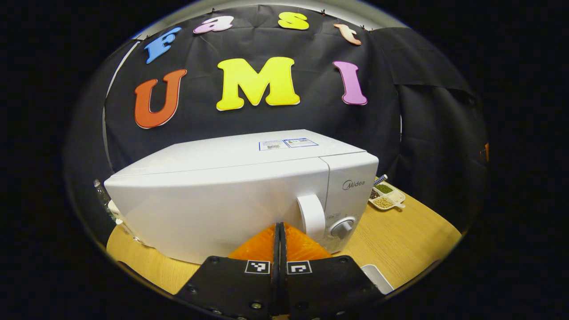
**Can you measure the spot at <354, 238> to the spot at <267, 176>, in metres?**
approx 0.303 m

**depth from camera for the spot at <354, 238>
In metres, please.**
It's about 0.262 m away.

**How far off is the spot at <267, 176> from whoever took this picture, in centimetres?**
About 11.8 cm.

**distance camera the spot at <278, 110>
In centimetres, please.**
About 54.7 cm.

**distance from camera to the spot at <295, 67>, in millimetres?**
The camera is 512 mm from the spot at <295, 67>.

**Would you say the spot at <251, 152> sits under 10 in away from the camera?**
yep

